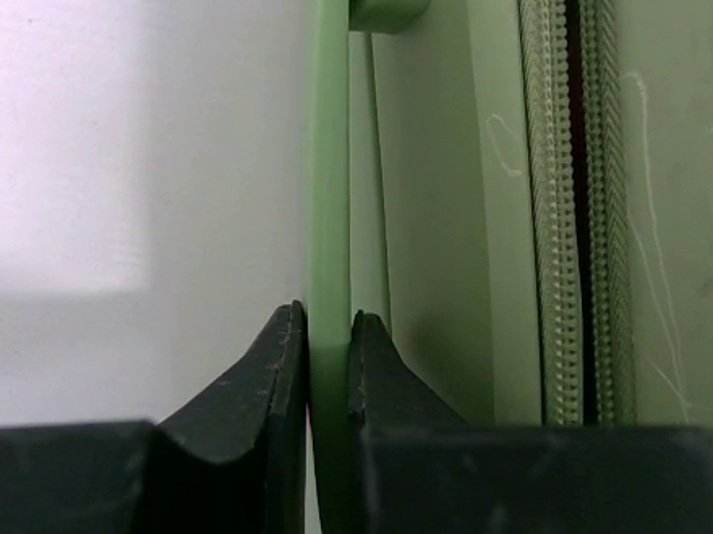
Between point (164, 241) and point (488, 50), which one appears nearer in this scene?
point (488, 50)

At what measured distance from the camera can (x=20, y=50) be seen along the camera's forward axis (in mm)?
174

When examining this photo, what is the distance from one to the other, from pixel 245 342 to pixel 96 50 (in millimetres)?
97

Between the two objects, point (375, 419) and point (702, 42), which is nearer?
point (375, 419)

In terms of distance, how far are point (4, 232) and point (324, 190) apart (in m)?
0.11

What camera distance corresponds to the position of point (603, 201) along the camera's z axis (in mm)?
114

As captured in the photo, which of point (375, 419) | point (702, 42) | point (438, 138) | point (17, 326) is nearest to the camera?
point (375, 419)

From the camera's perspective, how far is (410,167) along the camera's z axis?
5.91 inches

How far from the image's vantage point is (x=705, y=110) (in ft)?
0.35

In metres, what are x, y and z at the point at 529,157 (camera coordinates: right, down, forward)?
(0.032, -0.020, 0.117)

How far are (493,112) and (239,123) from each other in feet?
0.34

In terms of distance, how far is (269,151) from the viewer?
0.20 meters

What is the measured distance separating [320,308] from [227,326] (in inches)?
3.55

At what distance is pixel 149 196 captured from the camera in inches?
7.43

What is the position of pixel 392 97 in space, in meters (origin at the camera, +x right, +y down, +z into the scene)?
(0.009, -0.041, 0.153)

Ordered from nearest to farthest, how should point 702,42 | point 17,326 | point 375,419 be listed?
point 375,419, point 702,42, point 17,326

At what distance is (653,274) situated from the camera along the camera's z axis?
0.11 meters

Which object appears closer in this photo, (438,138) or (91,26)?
(438,138)

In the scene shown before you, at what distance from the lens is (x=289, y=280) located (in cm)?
20.7

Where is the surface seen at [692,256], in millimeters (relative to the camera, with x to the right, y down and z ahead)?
(58, -2, 108)

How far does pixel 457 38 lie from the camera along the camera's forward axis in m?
0.12

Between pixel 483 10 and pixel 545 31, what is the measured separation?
0.01 metres
